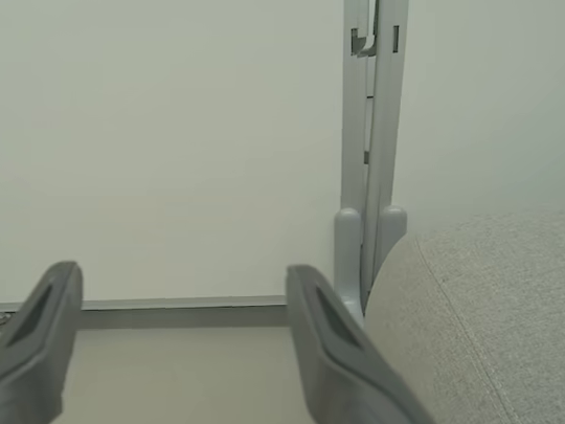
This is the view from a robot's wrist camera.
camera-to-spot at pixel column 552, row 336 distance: 382 mm.
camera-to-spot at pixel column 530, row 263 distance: 459 mm.
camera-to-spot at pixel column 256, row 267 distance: 880 mm.
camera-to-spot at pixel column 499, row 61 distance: 771 mm.
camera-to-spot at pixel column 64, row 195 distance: 803 mm.
